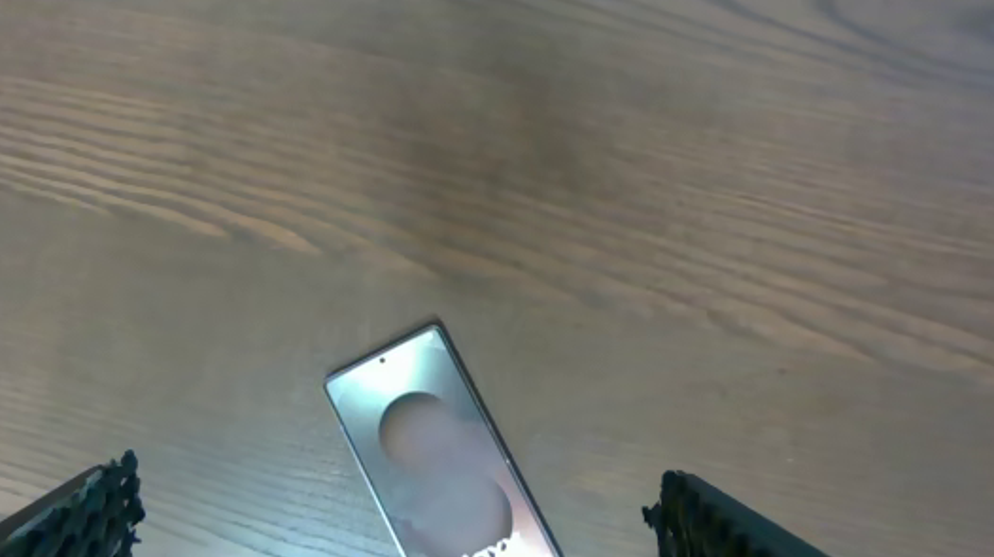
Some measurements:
Give me the in-plane correction for aiming the gripper at the phone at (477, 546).
Answer: right: 39 mm; down: 215 mm
how far do the fingers have to go forward to get to the phone
Answer: 180 mm
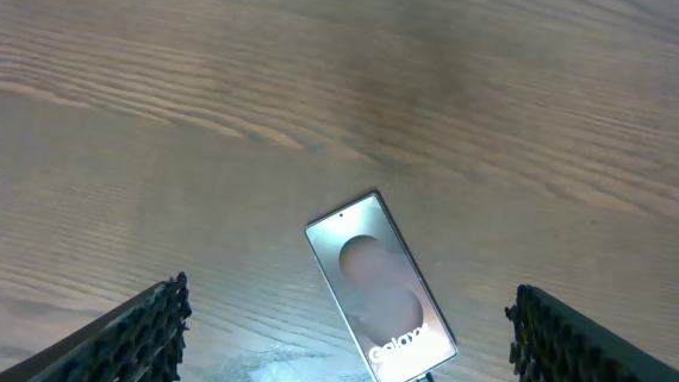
Give me the in-plane correction for aiming the gripper at the phone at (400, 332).
Answer: right: 39 mm; down: 213 mm
how far do the fingers have to go forward to get to the phone
Answer: 178 mm
